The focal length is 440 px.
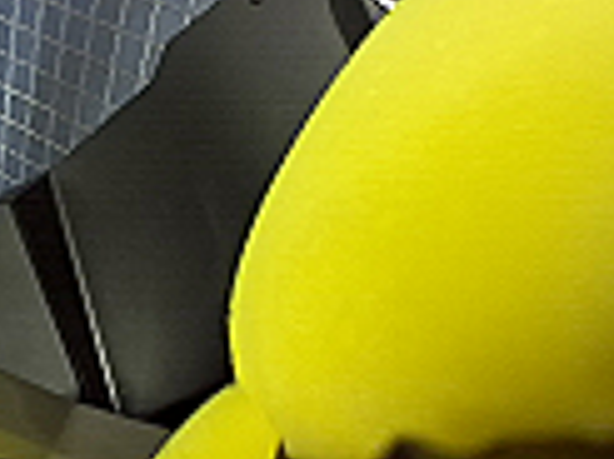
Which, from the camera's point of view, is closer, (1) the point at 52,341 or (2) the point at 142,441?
(2) the point at 142,441

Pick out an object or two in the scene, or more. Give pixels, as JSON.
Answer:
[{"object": "sponge", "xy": [461, 231]}]

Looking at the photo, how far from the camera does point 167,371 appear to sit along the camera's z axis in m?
0.343

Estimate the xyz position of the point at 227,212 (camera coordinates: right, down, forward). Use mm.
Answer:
(-50, -11, 267)

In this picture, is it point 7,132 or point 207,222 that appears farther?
point 7,132

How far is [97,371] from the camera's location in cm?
36.7

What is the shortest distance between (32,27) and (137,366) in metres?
0.595

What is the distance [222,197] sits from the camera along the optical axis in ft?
0.877

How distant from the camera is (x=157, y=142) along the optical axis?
0.339m

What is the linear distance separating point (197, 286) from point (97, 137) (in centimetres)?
16.9

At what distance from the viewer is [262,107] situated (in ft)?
0.809

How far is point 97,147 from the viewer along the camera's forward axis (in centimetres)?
37.2

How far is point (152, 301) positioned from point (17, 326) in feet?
0.482

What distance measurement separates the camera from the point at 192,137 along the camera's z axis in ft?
0.887

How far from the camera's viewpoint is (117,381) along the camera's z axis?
1.211 feet

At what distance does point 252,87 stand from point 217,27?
0.142 feet

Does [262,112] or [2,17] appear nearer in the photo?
[262,112]

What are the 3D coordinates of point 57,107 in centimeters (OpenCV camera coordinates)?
(-40.3, -19.8, 67.0)
